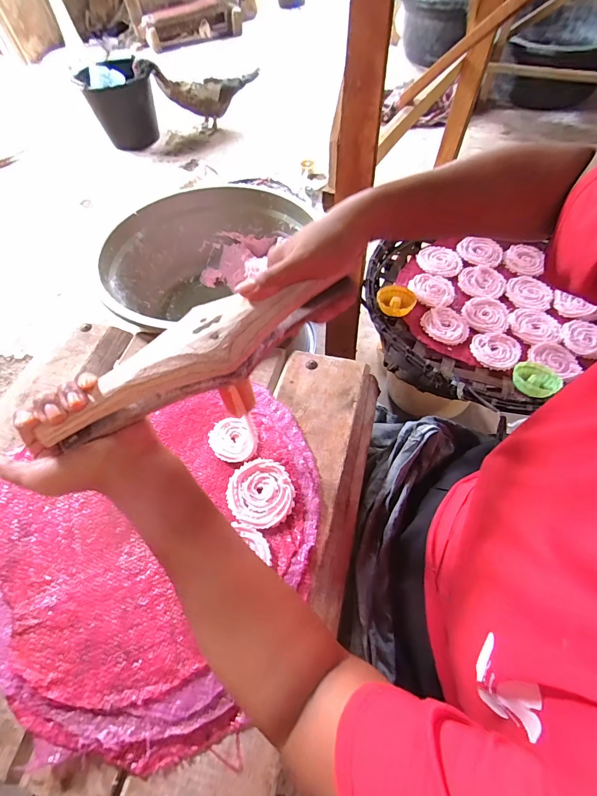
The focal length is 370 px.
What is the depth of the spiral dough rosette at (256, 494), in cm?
42.4
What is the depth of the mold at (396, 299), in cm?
60.2
